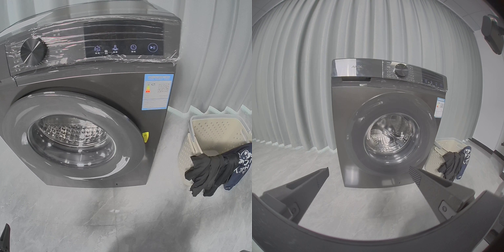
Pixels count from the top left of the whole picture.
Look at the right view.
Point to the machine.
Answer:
(387,121)

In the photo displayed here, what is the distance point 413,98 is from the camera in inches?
13.20

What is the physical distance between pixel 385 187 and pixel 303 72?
1366mm

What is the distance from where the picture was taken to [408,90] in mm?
356

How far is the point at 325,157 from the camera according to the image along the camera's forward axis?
829 millimetres

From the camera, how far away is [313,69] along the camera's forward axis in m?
0.629

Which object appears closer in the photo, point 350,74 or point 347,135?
point 350,74

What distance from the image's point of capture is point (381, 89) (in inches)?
13.34

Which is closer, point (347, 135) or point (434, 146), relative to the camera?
point (347, 135)

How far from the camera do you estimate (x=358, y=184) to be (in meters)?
0.539

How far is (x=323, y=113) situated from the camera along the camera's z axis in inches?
32.23

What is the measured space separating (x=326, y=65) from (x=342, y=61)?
0.599 m

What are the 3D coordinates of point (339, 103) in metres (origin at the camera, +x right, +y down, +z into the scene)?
(-0.164, -0.098, 0.335)

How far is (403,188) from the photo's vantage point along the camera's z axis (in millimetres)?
608

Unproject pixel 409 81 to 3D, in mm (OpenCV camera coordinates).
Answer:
(137, -188, 335)

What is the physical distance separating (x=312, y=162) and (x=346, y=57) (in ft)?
3.745

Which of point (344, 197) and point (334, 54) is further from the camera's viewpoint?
point (334, 54)

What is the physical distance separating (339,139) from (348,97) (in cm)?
20.7
